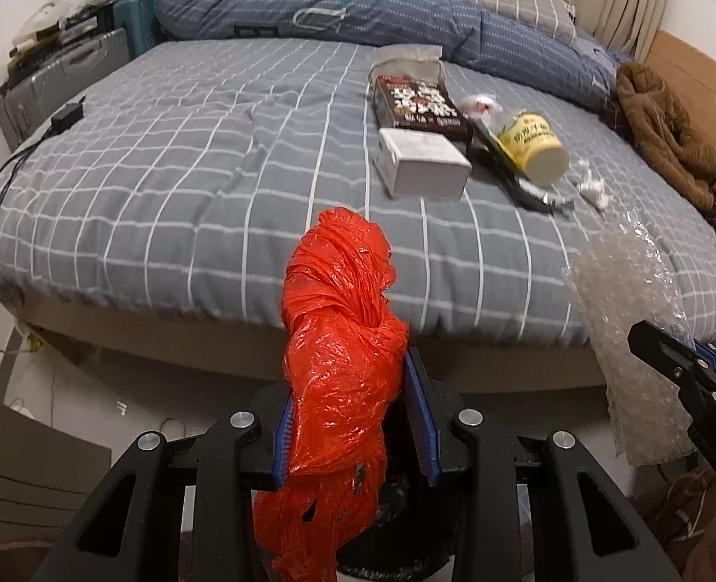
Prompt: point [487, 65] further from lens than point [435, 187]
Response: yes

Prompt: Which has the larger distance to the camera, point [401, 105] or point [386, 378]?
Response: point [401, 105]

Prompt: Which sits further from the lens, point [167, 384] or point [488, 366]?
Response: point [167, 384]

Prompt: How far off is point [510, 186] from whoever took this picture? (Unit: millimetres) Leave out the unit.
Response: 296

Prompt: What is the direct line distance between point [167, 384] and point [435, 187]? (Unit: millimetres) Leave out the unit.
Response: 712

